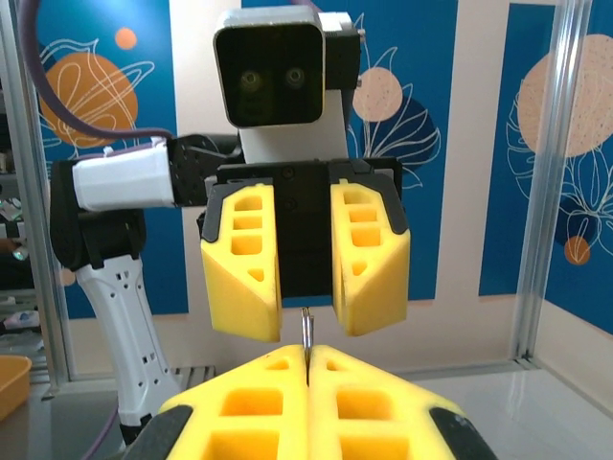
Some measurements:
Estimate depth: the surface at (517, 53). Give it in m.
0.748 m
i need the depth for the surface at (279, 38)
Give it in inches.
5.6 in
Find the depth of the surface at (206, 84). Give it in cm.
67.8 cm
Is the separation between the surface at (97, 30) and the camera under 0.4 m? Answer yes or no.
no
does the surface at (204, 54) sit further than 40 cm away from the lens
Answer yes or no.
yes
